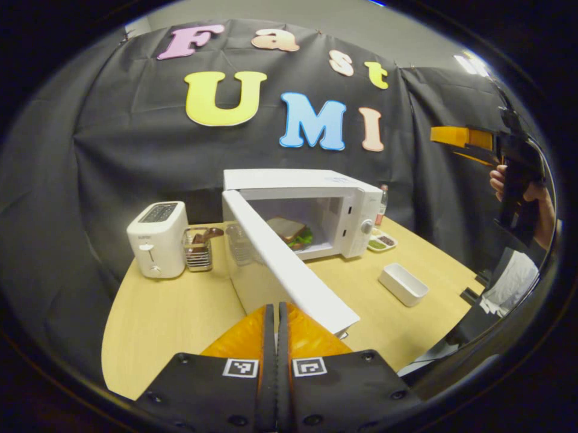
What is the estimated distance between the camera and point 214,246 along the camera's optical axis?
0.623 metres

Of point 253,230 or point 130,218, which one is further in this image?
point 130,218

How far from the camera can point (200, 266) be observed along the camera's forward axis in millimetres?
492

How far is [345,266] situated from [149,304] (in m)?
0.582

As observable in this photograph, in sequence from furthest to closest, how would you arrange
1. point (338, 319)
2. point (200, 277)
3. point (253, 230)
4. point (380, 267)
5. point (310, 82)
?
point (310, 82) > point (380, 267) > point (200, 277) > point (253, 230) > point (338, 319)

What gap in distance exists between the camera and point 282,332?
9.4cm

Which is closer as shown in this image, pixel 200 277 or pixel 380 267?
pixel 200 277

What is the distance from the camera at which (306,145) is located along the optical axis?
83.6 centimetres

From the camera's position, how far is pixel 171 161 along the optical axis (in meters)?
0.605

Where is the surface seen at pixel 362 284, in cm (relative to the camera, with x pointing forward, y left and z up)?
(51.0, -22.2, -22.4)

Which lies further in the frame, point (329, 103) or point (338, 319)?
point (329, 103)

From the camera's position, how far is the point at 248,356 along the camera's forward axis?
71 mm

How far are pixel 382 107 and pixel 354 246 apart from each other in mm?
999

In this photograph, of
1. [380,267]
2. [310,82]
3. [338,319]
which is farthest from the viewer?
[310,82]

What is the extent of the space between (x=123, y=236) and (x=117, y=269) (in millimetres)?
241

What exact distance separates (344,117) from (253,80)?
19.52 inches

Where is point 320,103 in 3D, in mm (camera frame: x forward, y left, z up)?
(777, -163, 624)

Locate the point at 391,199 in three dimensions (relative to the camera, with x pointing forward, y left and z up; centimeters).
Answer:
(110.2, -65.1, 12.2)

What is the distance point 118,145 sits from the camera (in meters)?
0.466

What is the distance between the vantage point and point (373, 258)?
2.099 feet

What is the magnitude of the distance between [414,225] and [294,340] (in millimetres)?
1391

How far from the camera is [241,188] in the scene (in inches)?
15.96

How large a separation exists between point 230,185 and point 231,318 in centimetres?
34.7
